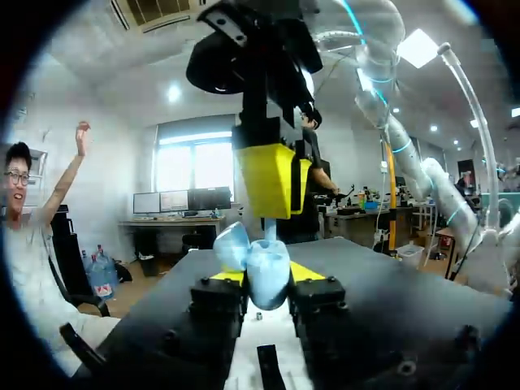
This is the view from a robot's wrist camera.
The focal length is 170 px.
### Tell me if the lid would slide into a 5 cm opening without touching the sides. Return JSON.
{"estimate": true}

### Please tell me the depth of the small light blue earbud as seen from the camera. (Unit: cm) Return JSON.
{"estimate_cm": 10.2}

